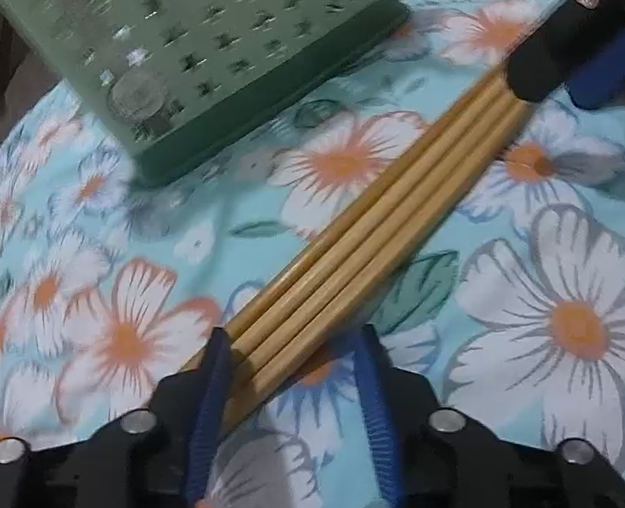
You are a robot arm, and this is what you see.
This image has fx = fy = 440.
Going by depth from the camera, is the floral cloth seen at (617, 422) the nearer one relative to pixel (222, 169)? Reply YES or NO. YES
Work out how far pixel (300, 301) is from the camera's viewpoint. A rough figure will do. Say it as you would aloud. thirteen centimetres
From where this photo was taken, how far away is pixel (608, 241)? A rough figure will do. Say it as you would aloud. eleven centimetres
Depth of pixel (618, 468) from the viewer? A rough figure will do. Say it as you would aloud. eight centimetres
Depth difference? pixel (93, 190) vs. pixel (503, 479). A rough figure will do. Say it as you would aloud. seventeen centimetres
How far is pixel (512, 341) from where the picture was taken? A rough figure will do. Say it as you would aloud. eleven centimetres
